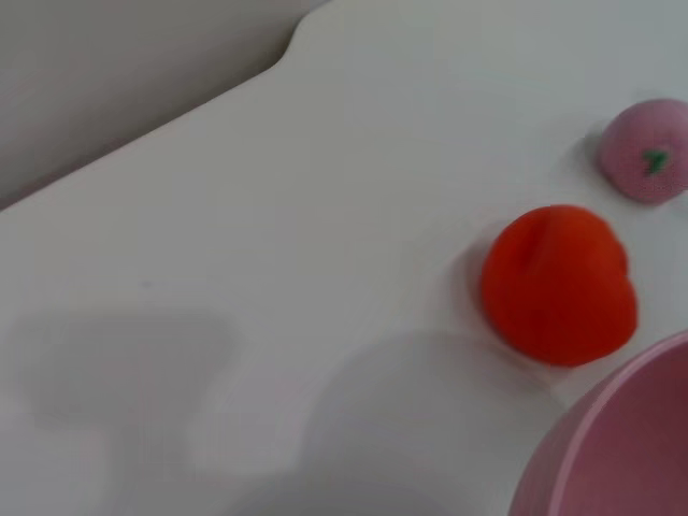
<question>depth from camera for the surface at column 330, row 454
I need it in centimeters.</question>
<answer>The depth is 30.8 centimeters.</answer>
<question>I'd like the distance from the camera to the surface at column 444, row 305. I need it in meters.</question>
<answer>Roughly 0.357 meters from the viewpoint.</answer>
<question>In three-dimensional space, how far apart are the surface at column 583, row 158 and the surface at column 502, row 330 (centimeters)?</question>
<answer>~15.0 centimeters</answer>
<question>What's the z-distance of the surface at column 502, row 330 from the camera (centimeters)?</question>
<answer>That's 34.6 centimeters.</answer>
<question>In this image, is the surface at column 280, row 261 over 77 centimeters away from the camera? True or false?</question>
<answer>False</answer>
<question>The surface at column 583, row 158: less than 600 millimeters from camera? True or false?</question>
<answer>True</answer>
